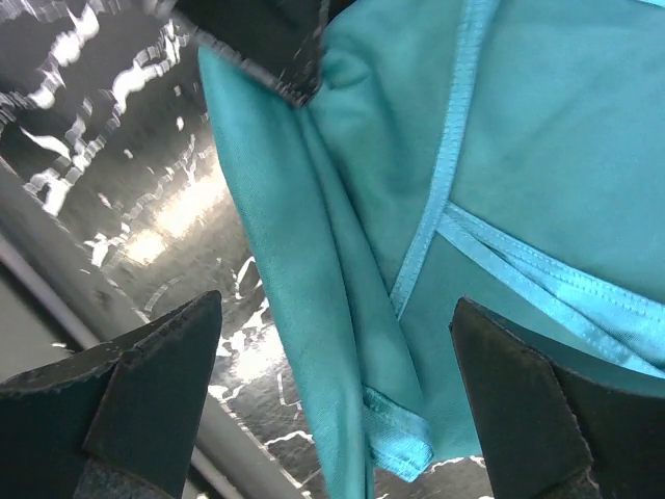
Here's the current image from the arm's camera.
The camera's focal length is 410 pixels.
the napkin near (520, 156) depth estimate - 19 cm.
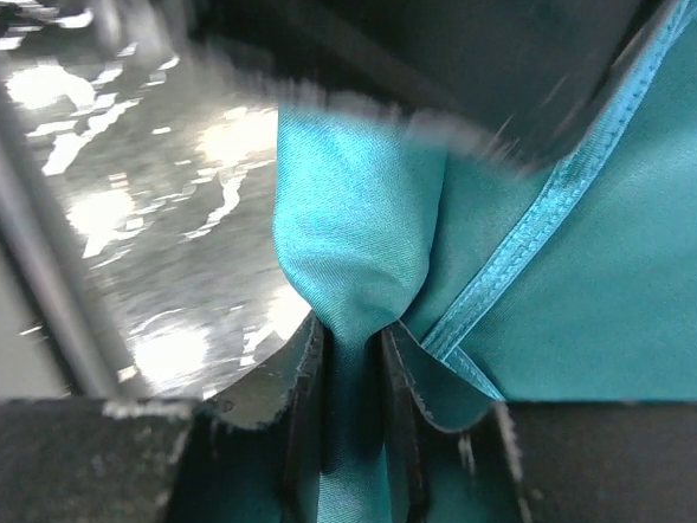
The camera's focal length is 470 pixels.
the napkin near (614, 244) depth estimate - 13 cm.
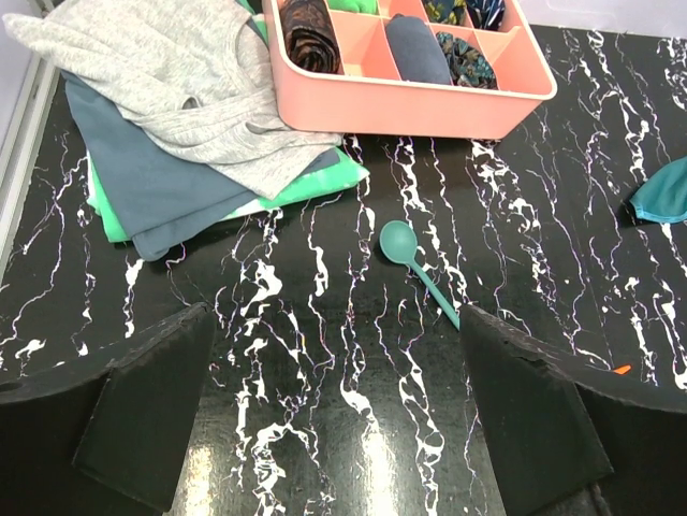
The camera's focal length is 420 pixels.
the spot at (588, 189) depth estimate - 51 cm.
